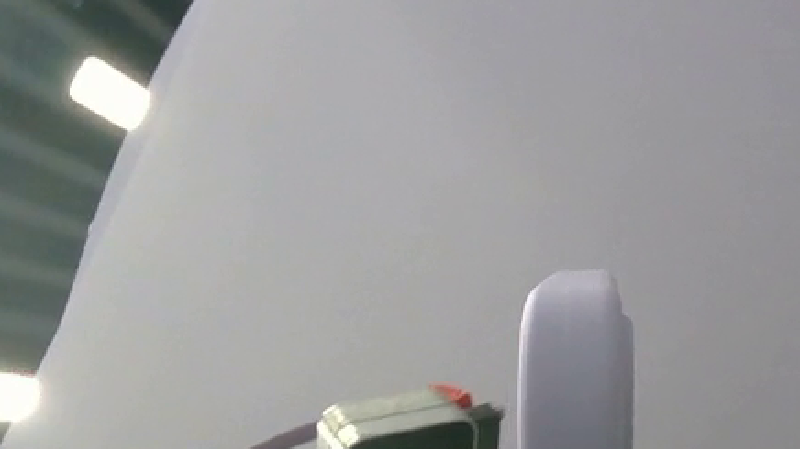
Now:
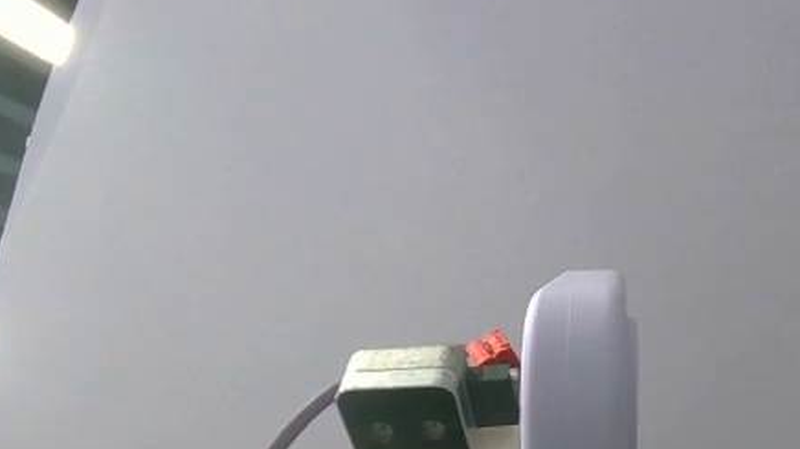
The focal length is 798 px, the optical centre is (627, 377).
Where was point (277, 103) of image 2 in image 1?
[309, 178]
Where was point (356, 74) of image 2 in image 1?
[389, 148]
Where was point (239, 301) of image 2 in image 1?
[261, 381]
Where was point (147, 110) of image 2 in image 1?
[181, 186]
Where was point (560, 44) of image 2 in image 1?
[600, 116]
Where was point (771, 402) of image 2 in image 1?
out of view
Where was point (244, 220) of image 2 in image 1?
[270, 298]
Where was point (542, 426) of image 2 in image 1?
moved
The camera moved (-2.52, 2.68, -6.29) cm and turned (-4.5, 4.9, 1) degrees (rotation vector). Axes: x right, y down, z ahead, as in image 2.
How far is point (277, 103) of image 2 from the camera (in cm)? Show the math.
In image 1: (309, 178)
Lens distortion: small
Corrected for the turn = (309, 178) rotated by (4.5, -4.9, -1) degrees = (214, 107)
Shift in x = 214 - 277 = -63 px
Pixels from centre = 214 - 627 = -413 px
Depth = (focal length * move right - pixels from centre * move ahead) / shift = (798 * (-2.52) - (-413) * (-6.29)) / (-63) = (-2010.96 - 2597.77) / (-63) = -4608.73 / (-63) = 73.2 cm
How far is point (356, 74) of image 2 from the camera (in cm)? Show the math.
In image 1: (389, 148)
Lens distortion: small
Corrected for the turn = (389, 148) rotated by (4.5, -4.9, -1) degrees = (300, 75)
Shift in x = 300 - 356 = -56 px
Pixels from centre = 300 - 627 = -327 px
Depth = (focal length * move right - pixels from centre * move ahead) / shift = (798 * (-2.52) - (-327) * (-6.29)) / (-56) = (-2010.96 - 2056.83) / (-56) = -4067.79 / (-56) = 72.6 cm
